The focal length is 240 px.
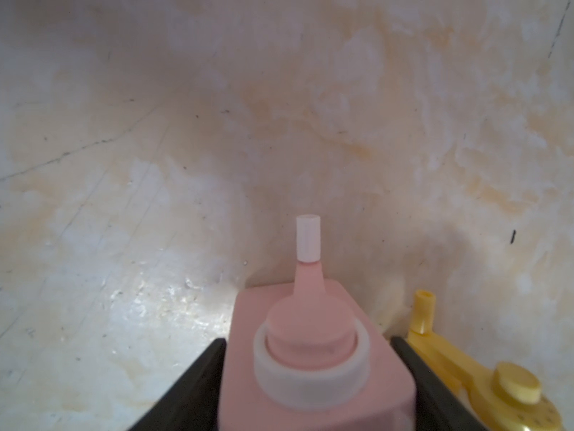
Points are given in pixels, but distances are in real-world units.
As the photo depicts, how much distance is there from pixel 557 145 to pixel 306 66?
0.17 metres

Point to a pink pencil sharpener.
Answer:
[312,372]

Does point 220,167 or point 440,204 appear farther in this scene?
point 440,204

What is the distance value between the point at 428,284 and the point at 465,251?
3.2 cm

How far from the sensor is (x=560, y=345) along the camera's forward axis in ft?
0.57

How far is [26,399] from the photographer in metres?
0.12

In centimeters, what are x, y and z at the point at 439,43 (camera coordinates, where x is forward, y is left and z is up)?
(12.4, -8.3, 8.7)

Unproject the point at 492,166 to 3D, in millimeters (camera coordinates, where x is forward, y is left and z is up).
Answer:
(141, -129, 28)

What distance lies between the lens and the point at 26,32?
3.98 inches

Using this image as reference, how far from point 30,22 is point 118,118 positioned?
41mm

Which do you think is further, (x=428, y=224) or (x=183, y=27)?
(x=428, y=224)

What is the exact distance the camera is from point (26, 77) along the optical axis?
103mm

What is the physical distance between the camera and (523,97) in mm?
137

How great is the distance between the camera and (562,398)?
0.608ft

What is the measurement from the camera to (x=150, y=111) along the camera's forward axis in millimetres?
111

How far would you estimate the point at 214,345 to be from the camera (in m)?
0.09

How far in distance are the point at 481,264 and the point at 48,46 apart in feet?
0.81

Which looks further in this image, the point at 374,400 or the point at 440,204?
the point at 440,204
